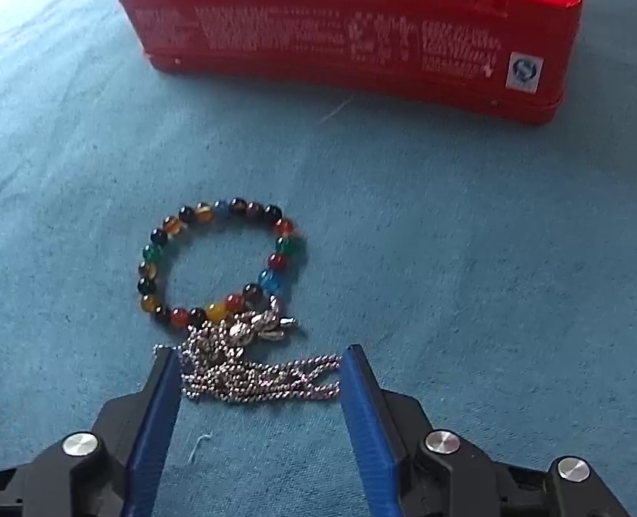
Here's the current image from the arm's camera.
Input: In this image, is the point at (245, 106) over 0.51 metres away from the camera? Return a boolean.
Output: False
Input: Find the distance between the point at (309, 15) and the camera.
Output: 19.0 centimetres
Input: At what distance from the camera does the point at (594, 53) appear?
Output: 21.9 centimetres
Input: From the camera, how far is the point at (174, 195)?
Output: 20.5 centimetres
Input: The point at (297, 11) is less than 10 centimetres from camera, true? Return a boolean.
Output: False
